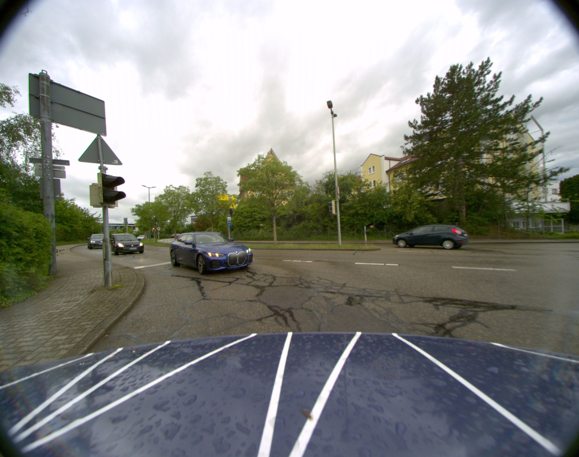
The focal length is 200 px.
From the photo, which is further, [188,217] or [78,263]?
[188,217]

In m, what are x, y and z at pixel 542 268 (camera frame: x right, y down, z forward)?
(7.05, 1.06, 5.68)

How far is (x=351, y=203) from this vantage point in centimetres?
2261

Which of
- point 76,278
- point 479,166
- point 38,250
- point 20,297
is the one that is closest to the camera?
point 20,297

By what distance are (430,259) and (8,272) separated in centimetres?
1174

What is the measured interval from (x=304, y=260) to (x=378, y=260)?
2.98 m

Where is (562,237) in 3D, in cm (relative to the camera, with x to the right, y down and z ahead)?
(2084, 48, 1560)

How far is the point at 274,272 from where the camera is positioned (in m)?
7.31

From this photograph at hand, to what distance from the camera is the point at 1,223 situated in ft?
12.6

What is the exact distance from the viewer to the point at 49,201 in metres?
7.03

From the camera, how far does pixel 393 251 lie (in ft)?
34.2

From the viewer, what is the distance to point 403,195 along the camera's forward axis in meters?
19.4

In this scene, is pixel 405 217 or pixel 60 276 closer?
pixel 60 276

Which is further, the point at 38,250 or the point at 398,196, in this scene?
the point at 398,196

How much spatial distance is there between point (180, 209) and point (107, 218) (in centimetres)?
3924

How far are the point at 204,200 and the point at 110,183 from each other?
42.8 ft

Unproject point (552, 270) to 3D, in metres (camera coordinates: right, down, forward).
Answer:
(7.13, 1.08, 5.53)

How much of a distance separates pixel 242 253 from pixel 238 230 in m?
26.4

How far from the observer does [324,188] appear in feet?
86.8

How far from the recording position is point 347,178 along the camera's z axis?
919 inches

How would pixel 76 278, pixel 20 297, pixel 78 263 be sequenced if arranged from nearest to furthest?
pixel 20 297 → pixel 76 278 → pixel 78 263

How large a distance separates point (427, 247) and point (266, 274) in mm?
9860

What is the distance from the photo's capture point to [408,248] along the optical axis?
1132 cm
